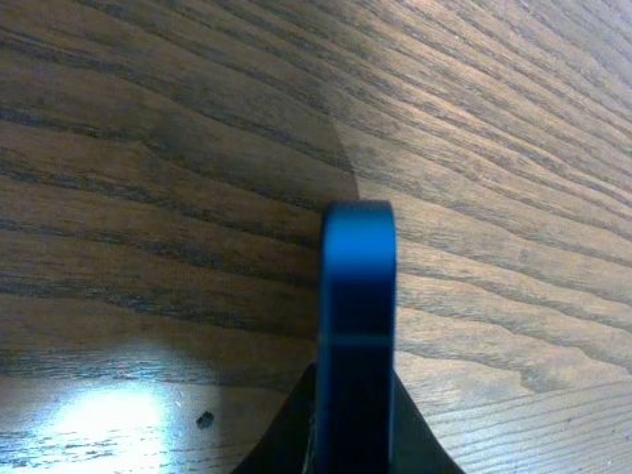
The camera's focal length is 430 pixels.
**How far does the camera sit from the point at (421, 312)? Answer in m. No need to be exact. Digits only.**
0.13

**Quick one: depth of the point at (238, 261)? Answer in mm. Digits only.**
101

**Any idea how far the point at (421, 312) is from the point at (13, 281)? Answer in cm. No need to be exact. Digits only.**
10

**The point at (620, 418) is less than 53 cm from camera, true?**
Yes.

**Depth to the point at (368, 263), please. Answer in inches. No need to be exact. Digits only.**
3

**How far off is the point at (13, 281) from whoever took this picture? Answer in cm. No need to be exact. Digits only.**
8

